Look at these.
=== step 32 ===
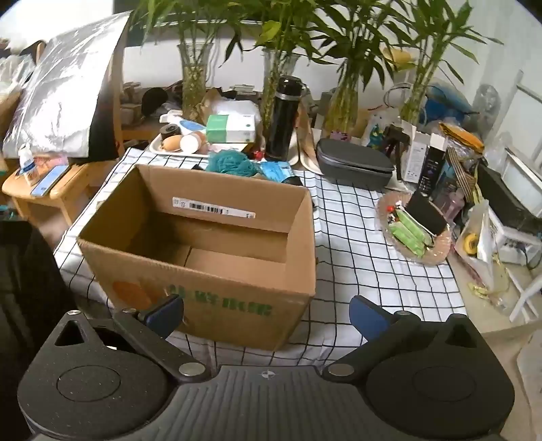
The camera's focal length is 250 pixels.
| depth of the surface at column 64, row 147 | 57 centimetres |
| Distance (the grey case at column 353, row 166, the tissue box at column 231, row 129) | 33 centimetres |
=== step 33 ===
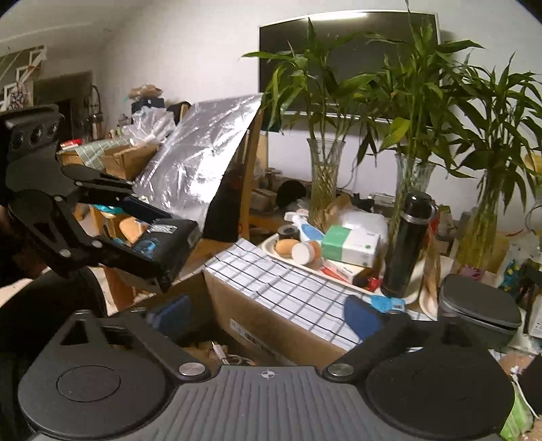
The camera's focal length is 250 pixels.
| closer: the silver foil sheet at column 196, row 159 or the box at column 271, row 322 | the box |
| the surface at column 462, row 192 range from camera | 84 centimetres |
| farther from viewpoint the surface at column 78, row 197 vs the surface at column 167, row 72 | the surface at column 167, row 72 |
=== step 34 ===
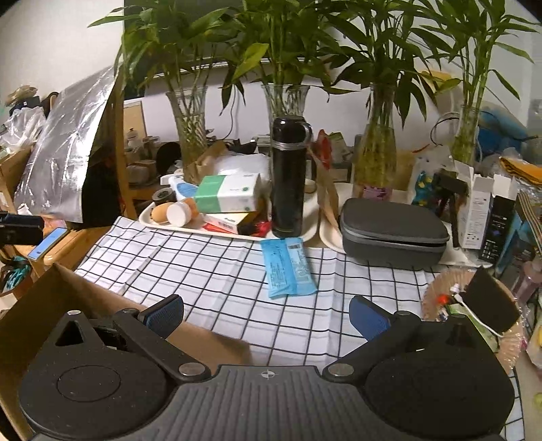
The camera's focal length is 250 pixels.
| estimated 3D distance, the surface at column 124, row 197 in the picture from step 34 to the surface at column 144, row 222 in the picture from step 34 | 33 centimetres |
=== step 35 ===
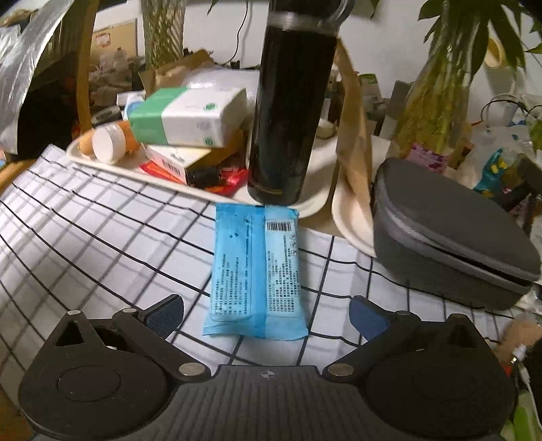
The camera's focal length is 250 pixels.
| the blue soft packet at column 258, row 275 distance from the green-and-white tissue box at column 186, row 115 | 19 centimetres |
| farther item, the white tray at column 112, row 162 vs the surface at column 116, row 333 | the white tray at column 112, row 162 |
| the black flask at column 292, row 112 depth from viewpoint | 21 centimetres |
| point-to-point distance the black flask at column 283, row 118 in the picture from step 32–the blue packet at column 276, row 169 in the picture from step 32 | 13 centimetres |
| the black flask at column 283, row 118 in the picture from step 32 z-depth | 59 centimetres |
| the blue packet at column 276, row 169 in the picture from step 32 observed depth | 63 centimetres |
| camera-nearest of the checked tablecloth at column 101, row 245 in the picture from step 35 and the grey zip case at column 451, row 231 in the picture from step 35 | the grey zip case |
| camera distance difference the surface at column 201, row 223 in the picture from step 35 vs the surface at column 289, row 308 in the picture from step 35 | 7 centimetres |
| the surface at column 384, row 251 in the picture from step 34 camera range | 40 centimetres |
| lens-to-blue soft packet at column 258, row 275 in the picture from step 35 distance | 20 centimetres |
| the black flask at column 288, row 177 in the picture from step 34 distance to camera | 45 centimetres |
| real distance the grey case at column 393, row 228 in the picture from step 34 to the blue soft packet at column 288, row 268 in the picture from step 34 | 20 centimetres |
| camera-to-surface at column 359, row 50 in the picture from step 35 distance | 61 centimetres |
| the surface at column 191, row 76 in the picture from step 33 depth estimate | 152 centimetres |
